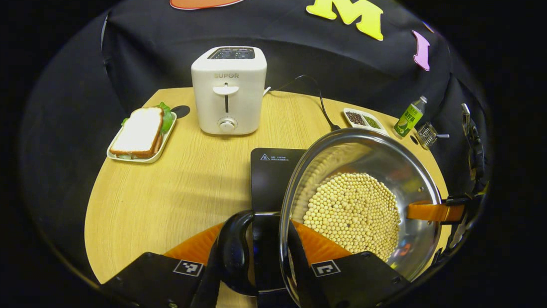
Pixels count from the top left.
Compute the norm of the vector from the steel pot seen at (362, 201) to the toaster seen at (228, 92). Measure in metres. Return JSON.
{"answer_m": 0.256}
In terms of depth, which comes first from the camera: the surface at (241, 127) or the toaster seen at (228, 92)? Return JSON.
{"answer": "toaster seen at (228, 92)"}
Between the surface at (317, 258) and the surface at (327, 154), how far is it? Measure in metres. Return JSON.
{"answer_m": 0.124}
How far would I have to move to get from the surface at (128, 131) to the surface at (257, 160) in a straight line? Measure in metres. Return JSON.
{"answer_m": 0.258}
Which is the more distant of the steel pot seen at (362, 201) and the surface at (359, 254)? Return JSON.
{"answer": "steel pot seen at (362, 201)"}
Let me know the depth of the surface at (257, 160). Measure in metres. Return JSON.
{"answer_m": 0.217}
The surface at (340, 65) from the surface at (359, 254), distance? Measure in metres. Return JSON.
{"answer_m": 0.600}
